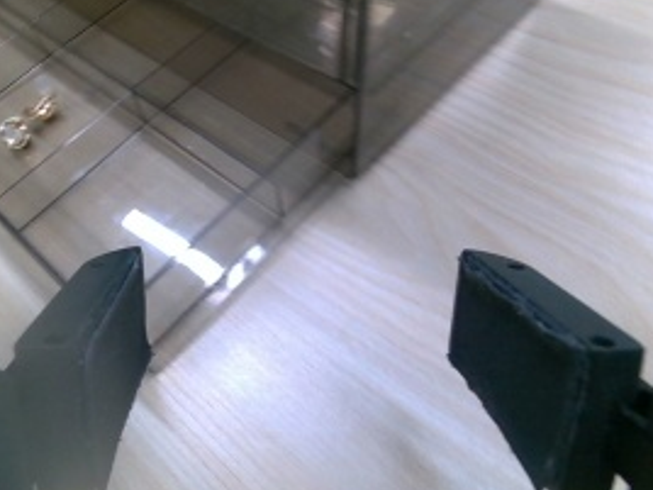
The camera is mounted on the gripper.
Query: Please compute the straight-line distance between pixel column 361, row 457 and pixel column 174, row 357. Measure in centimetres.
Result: 6.1 cm.
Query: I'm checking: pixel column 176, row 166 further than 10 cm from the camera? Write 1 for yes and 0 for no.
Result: 1
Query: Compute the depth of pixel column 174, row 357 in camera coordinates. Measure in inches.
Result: 6.1 in.
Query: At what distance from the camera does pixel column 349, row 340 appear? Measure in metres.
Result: 0.159 m.
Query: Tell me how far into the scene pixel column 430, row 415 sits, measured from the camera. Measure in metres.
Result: 0.148 m.
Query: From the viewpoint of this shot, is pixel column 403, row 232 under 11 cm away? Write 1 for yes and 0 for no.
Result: 0
